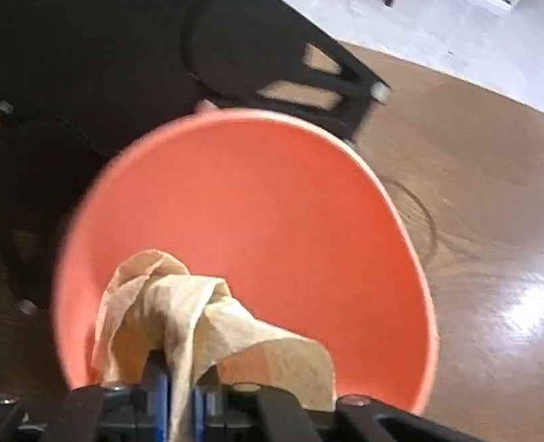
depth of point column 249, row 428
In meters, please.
The depth of point column 249, row 428 is 0.09 meters.
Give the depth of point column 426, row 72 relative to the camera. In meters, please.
The camera is separated from point column 426, row 72 by 0.47 meters.
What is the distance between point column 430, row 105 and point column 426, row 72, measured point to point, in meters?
Between point column 430, row 105 and point column 426, row 72, the distance is 0.05 meters.
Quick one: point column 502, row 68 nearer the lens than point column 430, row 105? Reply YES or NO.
NO.
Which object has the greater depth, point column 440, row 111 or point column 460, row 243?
From the camera's viewpoint, the farther of point column 440, row 111 and point column 460, row 243 is point column 440, row 111.
